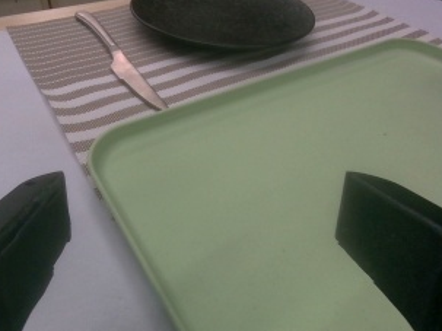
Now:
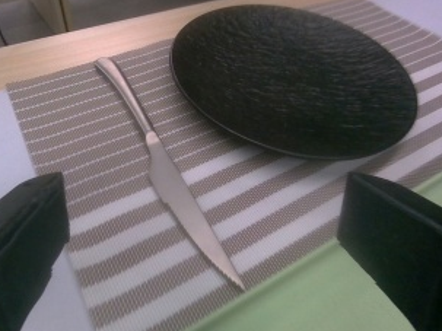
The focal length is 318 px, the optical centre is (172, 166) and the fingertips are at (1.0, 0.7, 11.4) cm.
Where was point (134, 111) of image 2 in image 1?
[103, 38]
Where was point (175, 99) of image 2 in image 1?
[135, 33]
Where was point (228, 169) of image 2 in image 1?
[171, 65]
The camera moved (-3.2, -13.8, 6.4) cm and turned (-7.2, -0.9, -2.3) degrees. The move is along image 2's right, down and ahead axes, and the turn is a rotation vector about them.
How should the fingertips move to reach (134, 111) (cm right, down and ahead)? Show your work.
Match in image 1: (103, 38)
Lens distortion: small
With the camera's turn undone = (103, 38) rotated by (7.2, 0.9, 2.3) degrees = (110, -13)
Shift in y = -13 − 111 = -124 px
Pixels from centre = -13 − 166 = -179 px
Depth = (focal length × move down − pixels from centre × move ahead) / shift = (318 × (-13.8) − (-179) × 6.4) / (-124) = (-4388.4 − (-1145.6)) / (-124) = -3242.8 / (-124) = 26.2 cm
Right of the camera = (x − centre x) × depth / focal length = (134 − 172) × 26.2 / 318 = -3.1 cm
Down from the camera = (y − centre y) × depth / focal length = (111 − 166) × 26.2 / 318 = -4.5 cm
Offset = (right, down, depth) − fingertips = (-3.1, -4.5, 26.2) − (1.0, 0.7, 11.4) = (-4.1, -5.2, 14.8) cm
Would the fingertips close on that exact spot? no
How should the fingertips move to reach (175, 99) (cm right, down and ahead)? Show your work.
Match in image 1: (135, 33)
Lens distortion: small
With the camera's turn undone = (135, 33) rotated by (7.2, 0.9, 2.3) degrees = (144, -18)
Shift in y = -18 − 99 = -117 px
Pixels from centre = -18 − 166 = -184 px
Depth = (focal length × move down − pixels from centre × move ahead) / shift = (318 × (-13.8) − (-184) × 6.4) / (-117) = (-4388.4 − (-1177.6)) / (-117) = -3210.8 / (-117) = 27.4 cm
Right of the camera = (x − centre x) × depth / focal length = (175 − 172) × 27.4 / 318 = 0.3 cm
Down from the camera = (y − centre y) × depth / focal length = (99 − 166) × 27.4 / 318 = -5.8 cm
Offset = (right, down, depth) − fingertips = (0.3, -5.8, 27.4) − (1.0, 0.7, 11.4) = (-0.7, -6.5, 16.0) cm
Would the fingertips close on that exact spot? no
